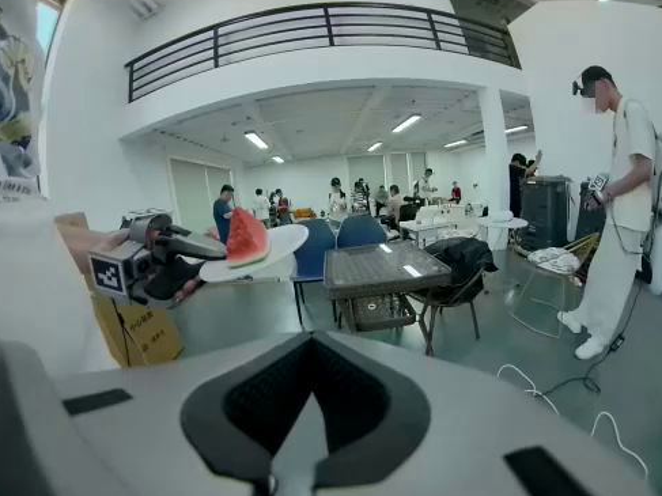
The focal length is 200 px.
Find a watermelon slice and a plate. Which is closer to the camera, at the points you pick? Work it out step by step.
Watermelon slice: pixel (246, 239), depth ≈ 24.4 cm
Plate: pixel (286, 239), depth ≈ 26.8 cm
Compare the depths: 24.4 < 26.8
Closer to the camera: watermelon slice
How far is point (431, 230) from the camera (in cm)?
254.1
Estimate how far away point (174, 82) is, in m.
2.252
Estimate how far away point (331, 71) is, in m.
2.100
